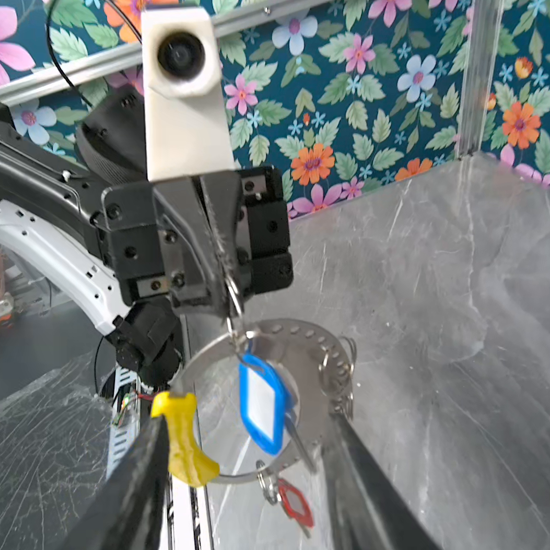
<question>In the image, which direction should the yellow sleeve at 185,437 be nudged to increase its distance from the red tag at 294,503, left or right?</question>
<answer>Left.</answer>
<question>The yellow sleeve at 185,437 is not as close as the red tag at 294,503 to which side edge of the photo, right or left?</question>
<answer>Right.</answer>
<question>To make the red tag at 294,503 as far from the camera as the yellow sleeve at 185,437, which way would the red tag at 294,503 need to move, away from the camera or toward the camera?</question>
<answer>Away from the camera.</answer>
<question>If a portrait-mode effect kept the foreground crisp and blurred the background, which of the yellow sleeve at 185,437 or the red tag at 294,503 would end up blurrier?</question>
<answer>The yellow sleeve.</answer>
